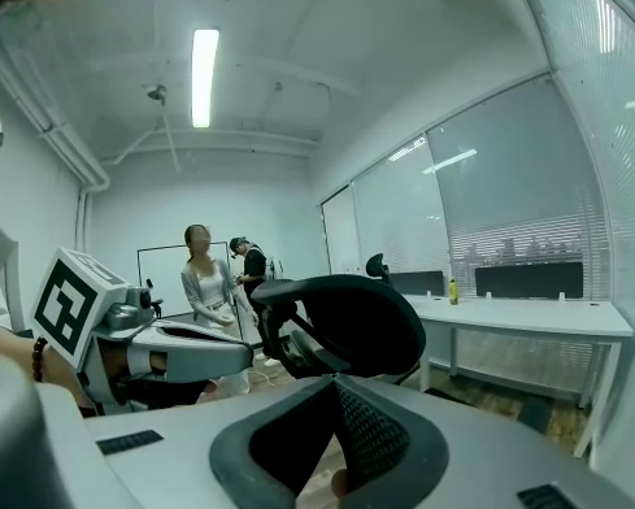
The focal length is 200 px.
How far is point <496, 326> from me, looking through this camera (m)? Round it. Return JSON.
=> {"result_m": 0.7}
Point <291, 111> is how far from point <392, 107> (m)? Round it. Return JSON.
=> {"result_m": 1.6}
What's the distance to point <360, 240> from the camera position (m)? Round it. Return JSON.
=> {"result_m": 2.7}
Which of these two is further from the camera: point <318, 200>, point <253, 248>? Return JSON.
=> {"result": "point <318, 200>"}
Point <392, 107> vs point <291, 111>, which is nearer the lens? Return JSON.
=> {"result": "point <392, 107>"}
